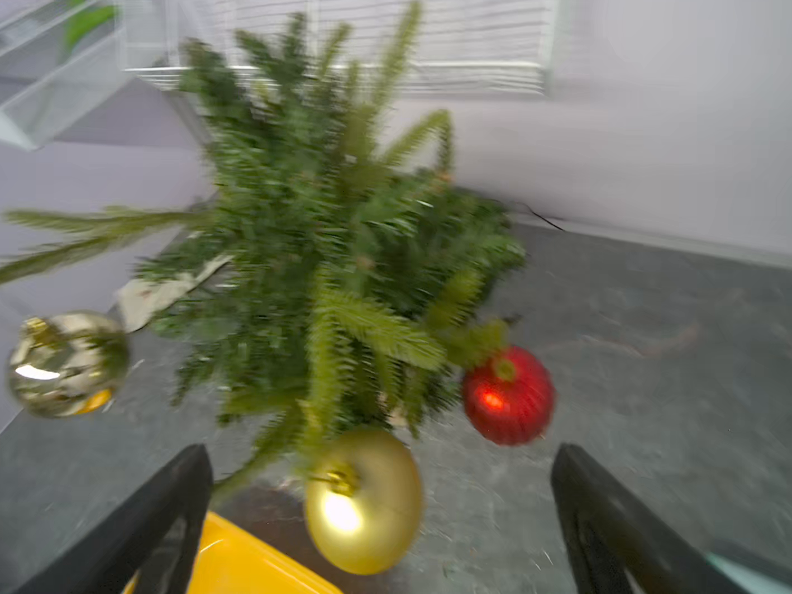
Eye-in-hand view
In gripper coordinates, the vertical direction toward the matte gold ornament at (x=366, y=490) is down.
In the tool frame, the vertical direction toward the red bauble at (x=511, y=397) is down.
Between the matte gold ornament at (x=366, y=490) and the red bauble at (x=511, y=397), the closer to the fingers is the matte gold ornament.
